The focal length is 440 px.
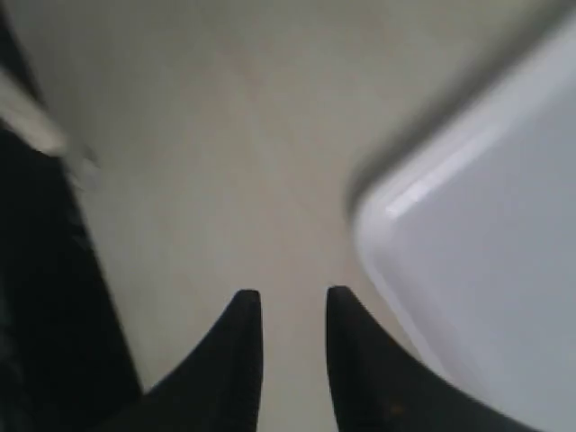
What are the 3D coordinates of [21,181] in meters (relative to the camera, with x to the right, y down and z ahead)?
(-0.222, -0.015, 0.375)

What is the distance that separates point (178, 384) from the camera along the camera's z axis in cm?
7.4

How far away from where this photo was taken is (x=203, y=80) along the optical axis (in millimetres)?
295

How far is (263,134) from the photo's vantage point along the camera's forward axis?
0.905 feet

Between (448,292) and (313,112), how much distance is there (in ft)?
0.405

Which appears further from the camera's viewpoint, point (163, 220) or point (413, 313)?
point (163, 220)

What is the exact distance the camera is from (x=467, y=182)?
0.723 feet

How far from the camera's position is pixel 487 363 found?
0.216 metres

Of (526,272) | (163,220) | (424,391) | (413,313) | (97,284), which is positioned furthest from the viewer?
(97,284)

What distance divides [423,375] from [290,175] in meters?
0.198

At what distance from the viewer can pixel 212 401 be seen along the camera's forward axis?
6.9 cm

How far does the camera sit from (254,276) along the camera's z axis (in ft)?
0.924

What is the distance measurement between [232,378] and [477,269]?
17.5 cm

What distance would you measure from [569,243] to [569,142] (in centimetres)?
4.5

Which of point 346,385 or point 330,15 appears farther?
point 330,15

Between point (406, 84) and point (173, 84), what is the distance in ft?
0.524

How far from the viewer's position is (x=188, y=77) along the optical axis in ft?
0.986

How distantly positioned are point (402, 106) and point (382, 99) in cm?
1.2

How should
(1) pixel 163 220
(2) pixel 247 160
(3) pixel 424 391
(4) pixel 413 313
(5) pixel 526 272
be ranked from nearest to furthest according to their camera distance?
(3) pixel 424 391 → (5) pixel 526 272 → (4) pixel 413 313 → (2) pixel 247 160 → (1) pixel 163 220

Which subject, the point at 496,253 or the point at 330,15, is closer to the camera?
the point at 496,253

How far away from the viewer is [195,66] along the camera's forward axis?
29.7cm

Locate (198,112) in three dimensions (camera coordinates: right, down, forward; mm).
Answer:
(-59, -58, 298)

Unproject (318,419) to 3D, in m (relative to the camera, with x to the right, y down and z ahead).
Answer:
(0.018, 0.129, 0.261)
